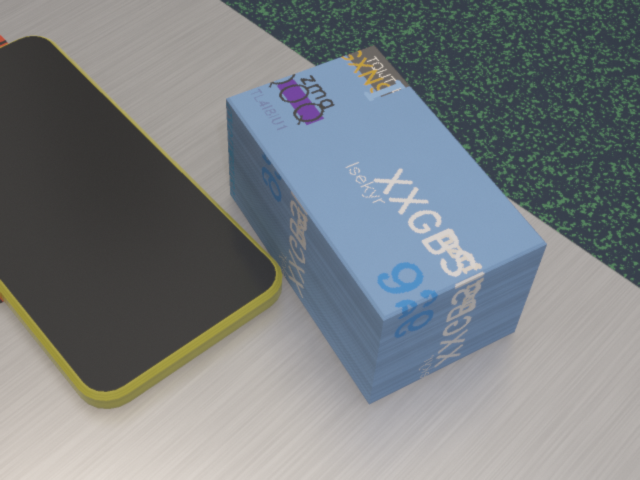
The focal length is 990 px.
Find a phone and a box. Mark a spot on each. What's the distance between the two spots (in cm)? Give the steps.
Phone: pixel (111, 236), depth ≈ 31.4 cm
Box: pixel (379, 220), depth ≈ 27.4 cm
Difference across the image ≈ 8.3 cm
Depth difference = 31.4 - 27.4 = 4.0 cm
Total distance = √(difference across the image² + depth difference²) = √(8.3² + 4.0²) = 9.2 cm
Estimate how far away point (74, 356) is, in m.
0.287
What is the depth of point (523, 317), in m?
0.313
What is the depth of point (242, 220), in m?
0.332
